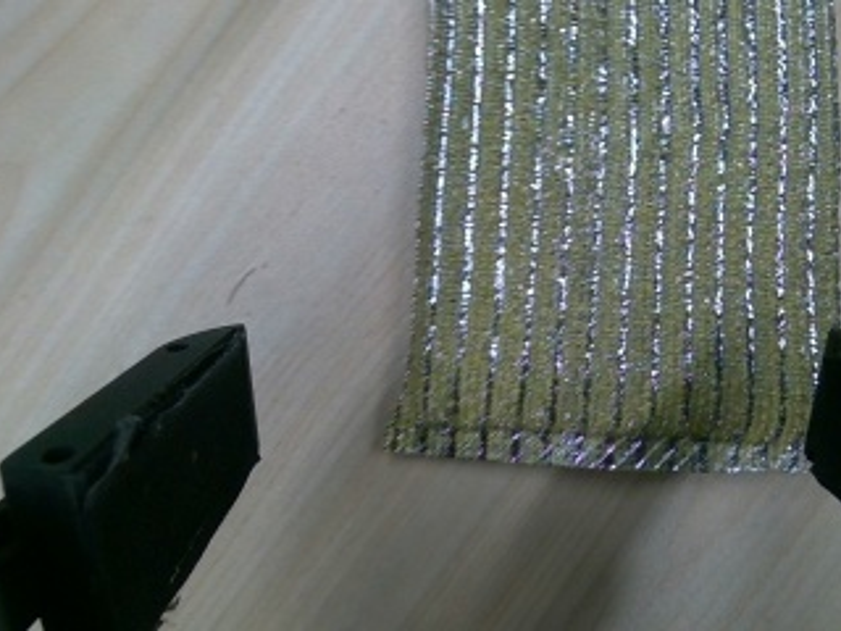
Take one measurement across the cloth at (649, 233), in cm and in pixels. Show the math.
Real size ≈ 9.5 cm
Endpoints: (419, 227), (837, 238)
Apparent size = √((837 - 419)² + (238 - 227)²) = 418 px
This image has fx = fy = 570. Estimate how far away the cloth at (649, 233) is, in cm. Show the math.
Depth = focal length × real size / apparent size = 570 × 9.5 / 418 = 13.0 cm
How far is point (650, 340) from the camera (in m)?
0.124
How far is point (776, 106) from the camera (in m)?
0.133
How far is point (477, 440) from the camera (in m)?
0.122
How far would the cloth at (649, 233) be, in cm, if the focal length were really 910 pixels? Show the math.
Depth = focal length × real size / apparent size = 910 × 9.5 / 418 = 20.7 cm
